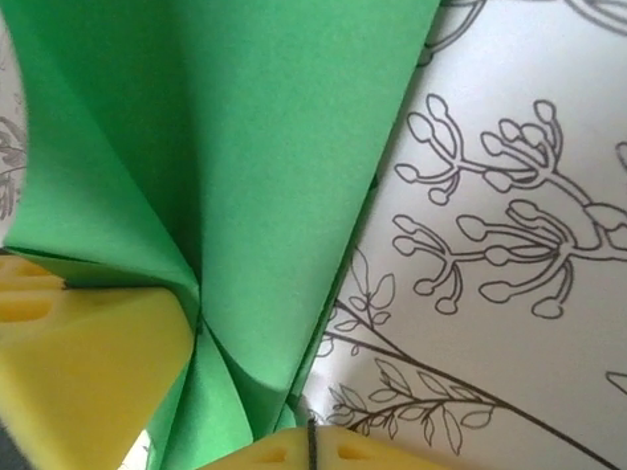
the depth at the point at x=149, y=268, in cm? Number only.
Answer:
9.6
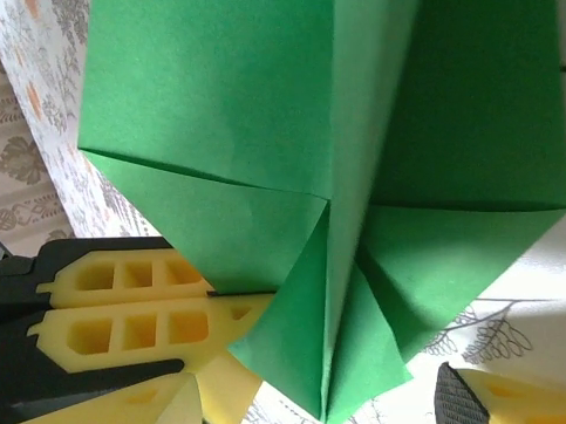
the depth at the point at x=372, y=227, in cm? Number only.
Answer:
8.3
